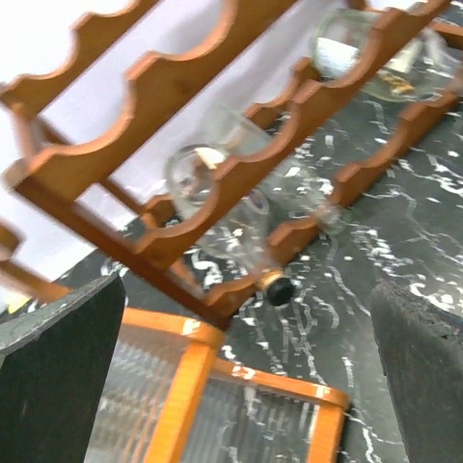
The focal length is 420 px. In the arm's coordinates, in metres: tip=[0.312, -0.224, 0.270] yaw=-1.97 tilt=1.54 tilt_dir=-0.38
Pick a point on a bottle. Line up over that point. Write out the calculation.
Bottle: at (424, 69)
Where the gripper would land: (395, 432)
Gap right in the image ≈ 0.119 m
Gap up in the image ≈ 0.371 m
Image right, in the arm's axes = (cos(yaw), sin(yaw)) = (cos(-1.97), sin(-1.97)) = (-0.389, -0.921)
Image up, in the arm's axes = (-sin(yaw), cos(yaw)) = (0.921, -0.389)
Move = gap right · image right + gap up · image up = 0.119 · (-0.389, -0.921) + 0.371 · (0.921, -0.389) = (0.295, -0.254) m
New position = tip + move = (0.312, -0.224) + (0.295, -0.254) = (0.607, -0.478) m
Distance to move = √(0.295² + (-0.254)²) = 0.389 m
Already lined up (within 0.02 m)? 0.389 ≥ 0.02, so no
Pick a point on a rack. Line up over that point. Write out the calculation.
Rack: at (58, 169)
Where the gripper would land: (395, 432)
Gap right in the image ≈ -0.141 m
Gap up in the image ≈ 0.127 m
Image right, in the arm's axes = (cos(yaw), sin(yaw)) = (cos(-1.97), sin(-1.97)) = (-0.389, -0.921)
Image up, in the arm's axes = (-sin(yaw), cos(yaw)) = (0.921, -0.389)
Move = gap right · image right + gap up · image up = -0.141 · (-0.389, -0.921) + 0.127 · (0.921, -0.389) = (0.172, 0.080) m
New position = tip + move = (0.312, -0.224) + (0.172, 0.080) = (0.484, -0.144) m
Distance to move = √(0.172² + 0.080²) = 0.190 m
Already lined up (within 0.02 m)? 0.190 ≥ 0.02, so no
